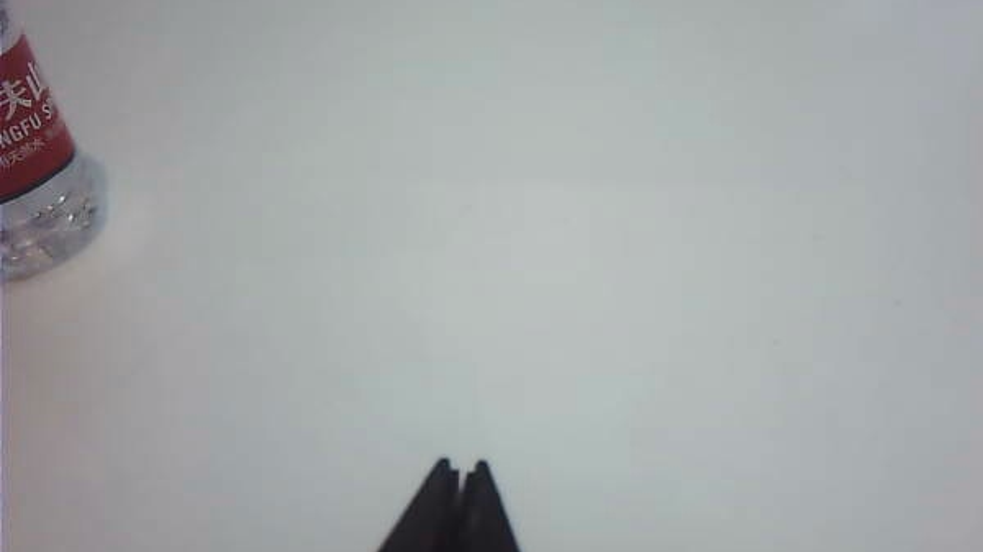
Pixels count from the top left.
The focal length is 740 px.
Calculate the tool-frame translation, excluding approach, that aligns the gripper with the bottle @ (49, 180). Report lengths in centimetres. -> left by 16.1, down by 4.7
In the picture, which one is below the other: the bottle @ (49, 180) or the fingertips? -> the fingertips
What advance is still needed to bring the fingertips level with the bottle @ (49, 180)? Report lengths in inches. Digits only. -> 6.2
